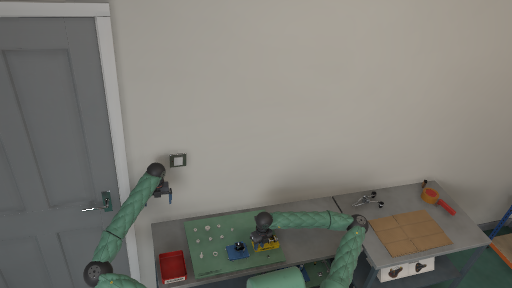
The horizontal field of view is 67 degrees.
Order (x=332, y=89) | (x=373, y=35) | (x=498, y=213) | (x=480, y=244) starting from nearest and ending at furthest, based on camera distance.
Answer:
(x=373, y=35) < (x=332, y=89) < (x=480, y=244) < (x=498, y=213)

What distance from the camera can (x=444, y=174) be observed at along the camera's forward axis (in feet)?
9.368

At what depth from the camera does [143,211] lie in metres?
2.178

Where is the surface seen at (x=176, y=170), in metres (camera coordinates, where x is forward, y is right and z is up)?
(2.066, -0.422, -0.141)

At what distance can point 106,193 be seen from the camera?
2.016 metres

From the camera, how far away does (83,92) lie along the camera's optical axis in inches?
64.97

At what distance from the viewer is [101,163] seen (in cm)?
189.9

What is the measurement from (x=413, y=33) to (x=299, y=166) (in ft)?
3.119

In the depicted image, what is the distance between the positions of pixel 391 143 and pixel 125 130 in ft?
5.252

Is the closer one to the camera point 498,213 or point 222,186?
point 222,186

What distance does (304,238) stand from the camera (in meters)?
2.269

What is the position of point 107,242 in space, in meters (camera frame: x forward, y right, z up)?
(1.652, -0.631, -0.418)

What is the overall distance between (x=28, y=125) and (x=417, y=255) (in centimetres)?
213.7

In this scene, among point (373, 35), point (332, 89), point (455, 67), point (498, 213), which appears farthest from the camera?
point (498, 213)

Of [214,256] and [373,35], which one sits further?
[214,256]

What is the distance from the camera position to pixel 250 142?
6.891ft

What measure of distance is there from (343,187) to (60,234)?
5.659 feet

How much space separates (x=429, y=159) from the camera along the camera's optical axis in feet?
8.810

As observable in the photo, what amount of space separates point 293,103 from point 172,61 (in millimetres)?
669

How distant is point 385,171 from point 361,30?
1107mm

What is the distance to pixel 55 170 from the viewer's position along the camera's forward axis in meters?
1.850

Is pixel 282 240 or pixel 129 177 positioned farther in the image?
pixel 282 240

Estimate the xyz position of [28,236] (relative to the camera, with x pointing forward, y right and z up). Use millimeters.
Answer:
(2044, -1195, -486)
